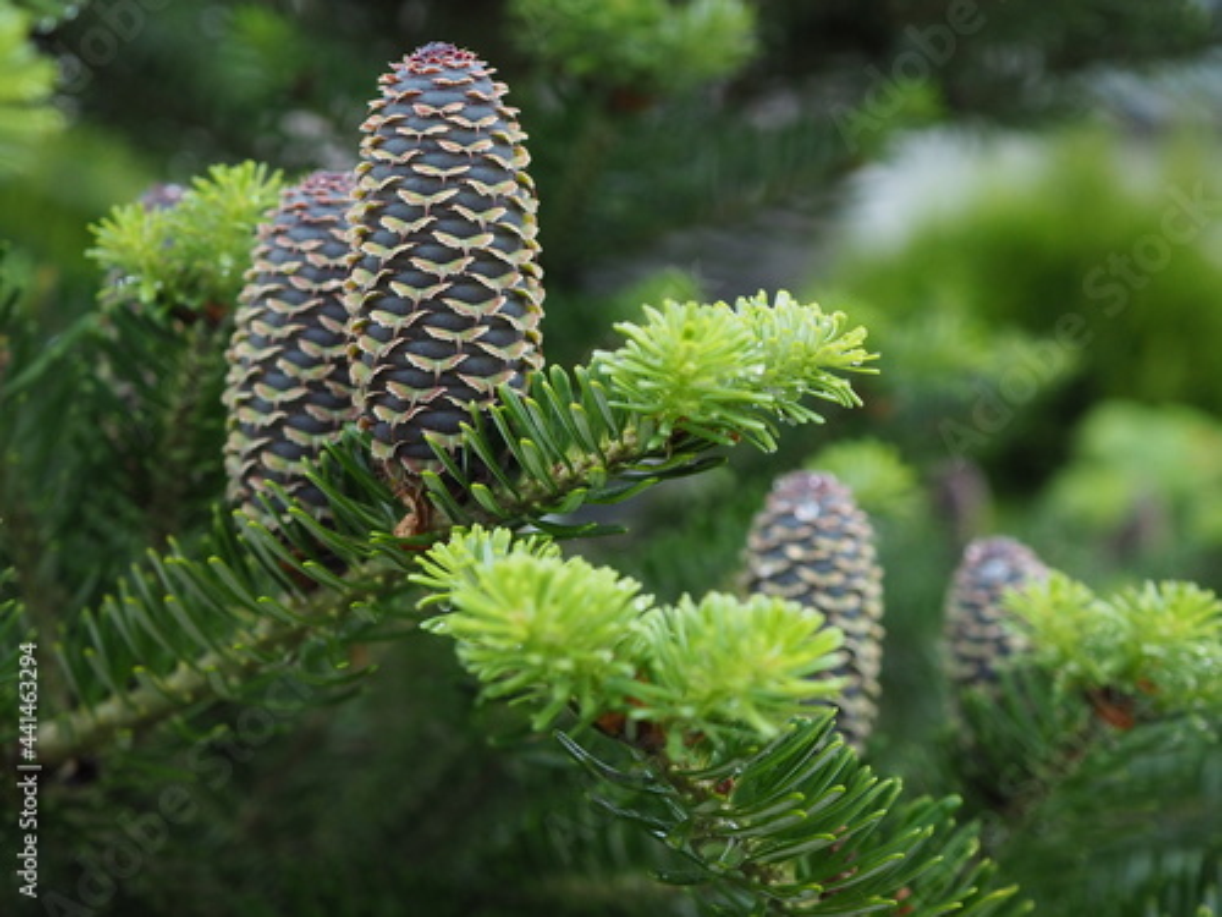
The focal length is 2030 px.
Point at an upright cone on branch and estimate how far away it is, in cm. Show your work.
Pixel: (441, 255)
Opposite edges: (411, 490), (450, 45)
Apparent size = √((450 − 411)² + (490 − 45)²) = 447 px
True size ≈ 6.5 cm
Depth = focal length × true size / apparent size = 2030 × 6.5 / 447 = 29.5 cm
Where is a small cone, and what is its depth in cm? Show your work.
Pixel: (292, 348)
Opposite edges: (265, 522), (316, 172)
Apparent size = √((316 − 265)² + (522 − 172)²) = 354 px
True size ≈ 5.5 cm
Depth = focal length × true size / apparent size = 2030 × 5.5 / 354 = 31.5 cm
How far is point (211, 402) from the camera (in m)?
0.356
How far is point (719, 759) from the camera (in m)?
0.279
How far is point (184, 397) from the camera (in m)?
0.354
